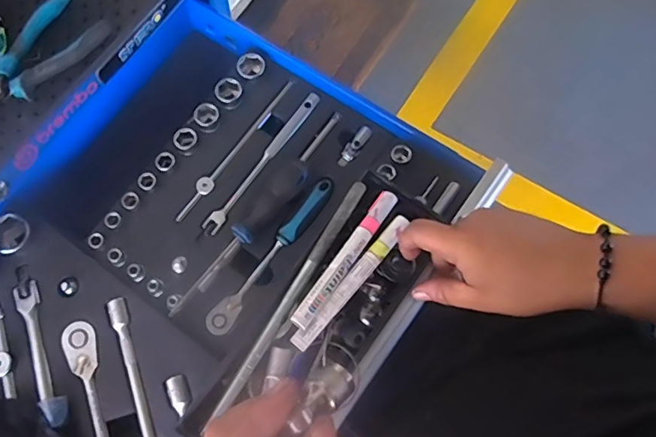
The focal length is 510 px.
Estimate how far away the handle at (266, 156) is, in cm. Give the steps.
Edge pixels: (315, 94), (206, 232)
Real size ≈ 18.3 cm
Apparent size = √((315 - 206)² + (232 - 94)²) = 176 px
Depth = focal length × real size / apparent size = 510 × 18.3 / 176 = 53.0 cm
